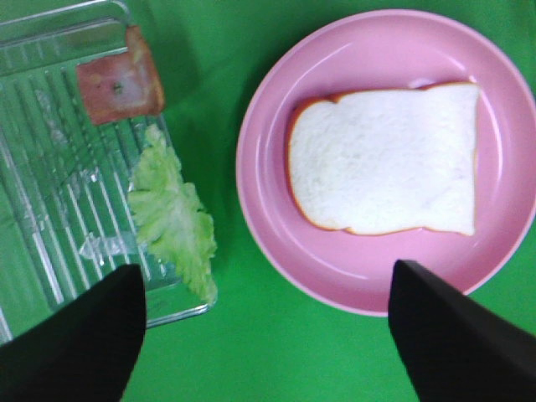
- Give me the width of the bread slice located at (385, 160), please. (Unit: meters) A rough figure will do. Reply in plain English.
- The width across the bread slice located at (385, 160) works out to 0.13 meters.
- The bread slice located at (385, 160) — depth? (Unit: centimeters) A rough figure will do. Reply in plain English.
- The distance from the camera to the bread slice located at (385, 160) is 28 centimeters.
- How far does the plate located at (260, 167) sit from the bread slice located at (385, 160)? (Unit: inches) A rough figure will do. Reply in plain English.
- The plate located at (260, 167) lies at a distance from the bread slice located at (385, 160) of about 3 inches.
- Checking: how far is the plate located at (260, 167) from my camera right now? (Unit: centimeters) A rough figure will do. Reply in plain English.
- The plate located at (260, 167) appears at a camera distance of 29 centimeters.
